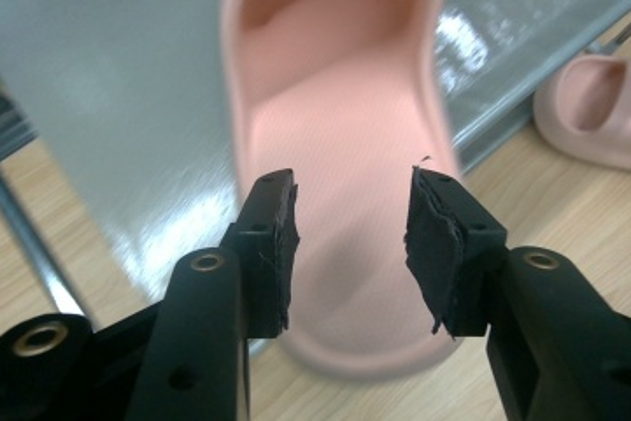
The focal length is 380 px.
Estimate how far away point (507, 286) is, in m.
0.07
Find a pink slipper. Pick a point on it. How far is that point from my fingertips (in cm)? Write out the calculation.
Where the fingertips would meet: pixel (344, 194), depth ≈ 10.8 cm
Pink slipper: pixel (616, 104), depth ≈ 32.8 cm
Forward = object depth − fingertip depth = 32.8 − 10.8 = 22.0 cm
Right of the fingertips ≈ 24.6 cm
Down from the fingertips ≈ -8.8 cm
Total distance = √(forward² + right² + down²) = √(22.0² + 24.6² + (-8.8)²) = 34.2 cm
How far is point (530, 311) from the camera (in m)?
0.06
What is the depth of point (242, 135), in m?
0.20
